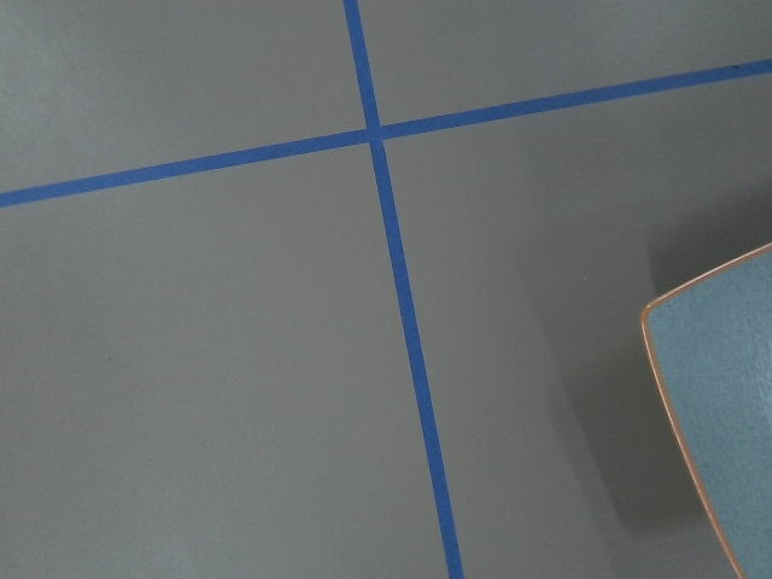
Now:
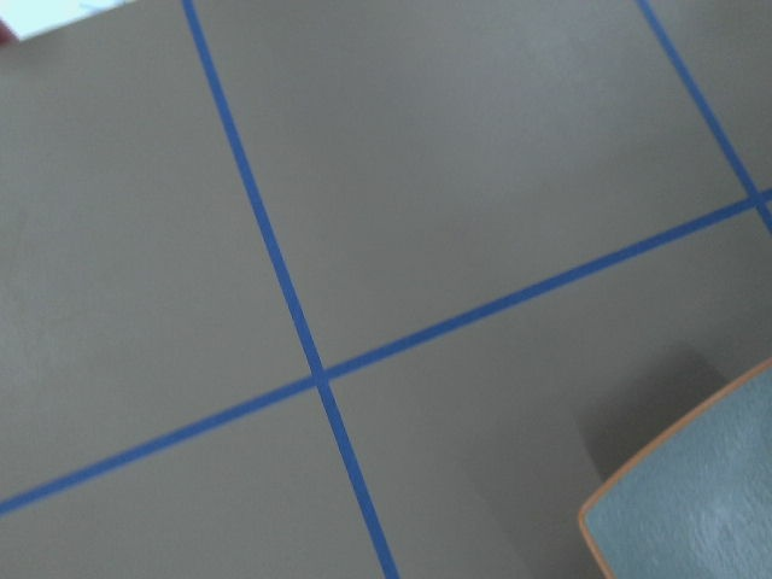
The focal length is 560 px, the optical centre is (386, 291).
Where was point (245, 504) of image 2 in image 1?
[270, 250]
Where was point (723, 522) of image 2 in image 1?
out of view
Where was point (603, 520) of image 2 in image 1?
[663, 325]
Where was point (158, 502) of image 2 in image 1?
[177, 229]
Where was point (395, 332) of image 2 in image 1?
[467, 100]
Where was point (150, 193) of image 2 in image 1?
out of view
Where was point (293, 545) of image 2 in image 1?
[315, 302]
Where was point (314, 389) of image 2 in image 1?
[366, 144]
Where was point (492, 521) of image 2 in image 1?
[530, 320]
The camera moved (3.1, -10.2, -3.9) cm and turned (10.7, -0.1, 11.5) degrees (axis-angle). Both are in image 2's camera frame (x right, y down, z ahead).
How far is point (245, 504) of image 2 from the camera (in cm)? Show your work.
Same point in image 1: (270, 250)
Lens distortion: small
Without the rotation = (270, 250) rotated by (-10.7, 0.1, -11.5) degrees = (275, 378)
Shift in y = 378 − 504 = -126 px
Pixels from centre = 378 − 291 = 87 px
Depth = (focal length × move down − pixels from centre × move ahead) / shift = (560 × (-10.2) − 87 × (-3.9)) / (-126) = (-5712 − (-339.3)) / (-126) = -5372.7 / (-126) = 42.6 cm
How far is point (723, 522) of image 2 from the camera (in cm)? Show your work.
Same point in image 1: out of view, so can't triangulate
Estimated depth ≈ 37.5 cm
